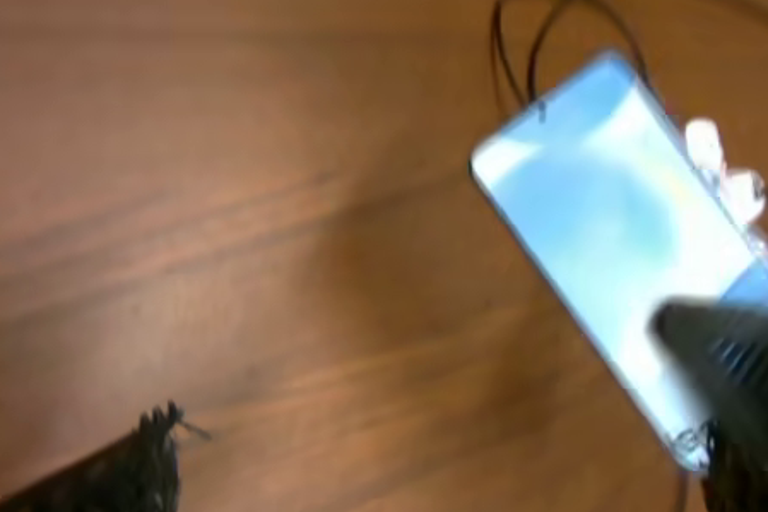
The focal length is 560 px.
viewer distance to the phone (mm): 217
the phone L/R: right
